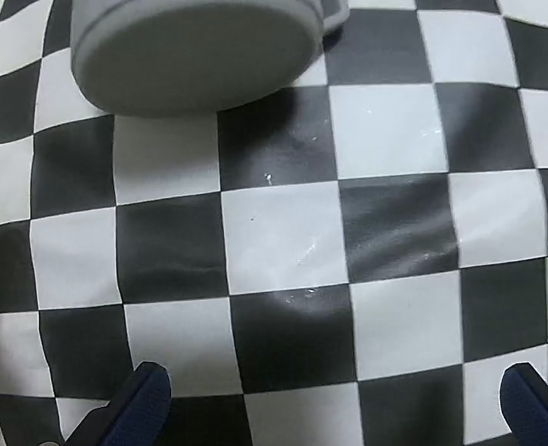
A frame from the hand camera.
1. In this picture, how far from the camera is the surface at (430, 303)? (in inches) No need to be exact. Don't use digits.
six inches
2. Depth of the surface at (57, 391) from the viewer? (in inches) No need to be exact. Don't use digits.
six inches
3. Could you estimate how far the surface at (470, 264) is from the camera? (in inches) No need to be exact. Don't use digits.
six inches
4. Depth to the surface at (294, 384), please. (in inches) No need to be exact. Don't use digits.
six inches
5. How far is the surface at (448, 206) from me, looking through this camera? (in inches) No need to be exact. Don't use digits.
six inches
6. Taking 10 inches as the threshold, is the surface at (313, 349) beyond it from the camera?
nope
7. I'd like the distance from the camera to the surface at (75, 320). (in inches) No need to be exact. Don't use digits.
six inches
